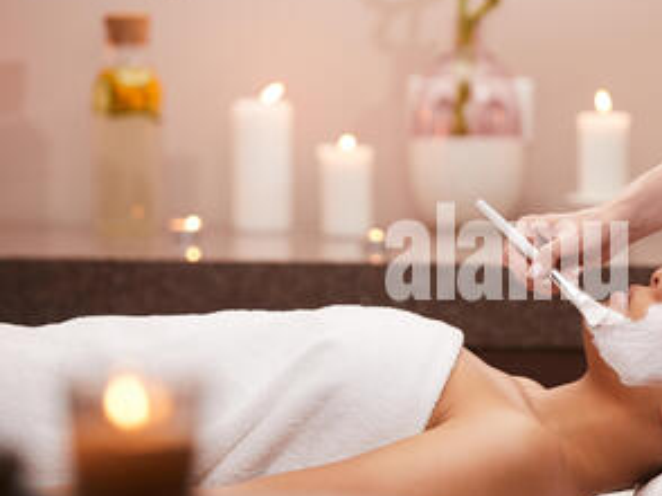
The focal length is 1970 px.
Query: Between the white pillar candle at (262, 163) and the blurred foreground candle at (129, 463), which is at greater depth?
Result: white pillar candle
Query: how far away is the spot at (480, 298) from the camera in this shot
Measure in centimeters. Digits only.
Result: 230.6
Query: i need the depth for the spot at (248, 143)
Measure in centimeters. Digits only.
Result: 267.0
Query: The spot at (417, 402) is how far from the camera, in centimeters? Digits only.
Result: 175.6
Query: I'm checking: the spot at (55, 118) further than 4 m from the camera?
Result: nope
